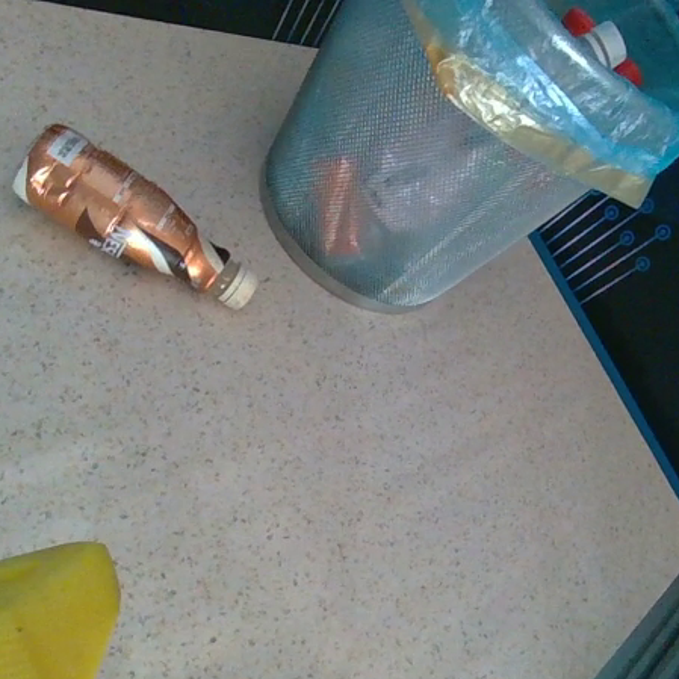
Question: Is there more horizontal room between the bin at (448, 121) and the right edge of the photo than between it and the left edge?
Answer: no

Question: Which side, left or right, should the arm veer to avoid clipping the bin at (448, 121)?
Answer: left

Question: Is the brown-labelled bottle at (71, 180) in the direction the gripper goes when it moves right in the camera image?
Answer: no

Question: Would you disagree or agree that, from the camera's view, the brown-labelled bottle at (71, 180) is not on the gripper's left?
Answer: disagree

